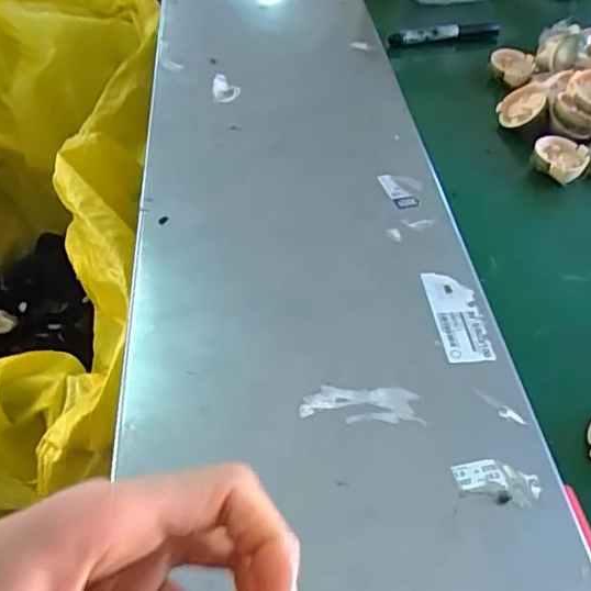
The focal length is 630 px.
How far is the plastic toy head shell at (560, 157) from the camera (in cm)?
58.2
